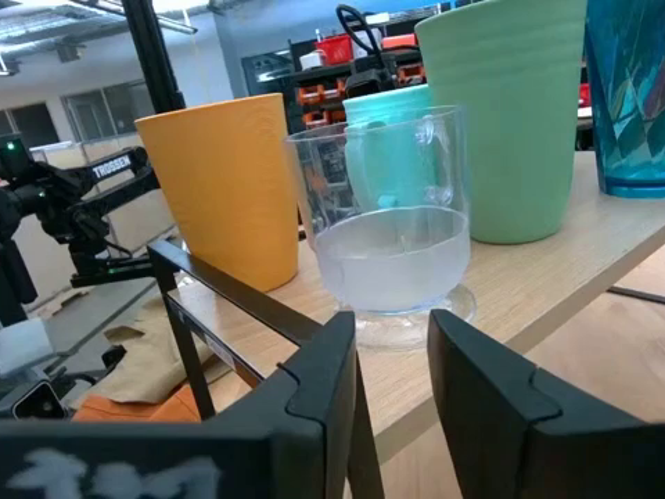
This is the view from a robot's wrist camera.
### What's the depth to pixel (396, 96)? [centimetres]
34.1

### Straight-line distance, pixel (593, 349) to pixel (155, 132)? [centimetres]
37.3

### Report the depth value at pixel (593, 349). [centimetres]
37.4

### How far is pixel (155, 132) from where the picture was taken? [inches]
8.7

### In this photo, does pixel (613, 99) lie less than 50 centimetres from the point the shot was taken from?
Yes

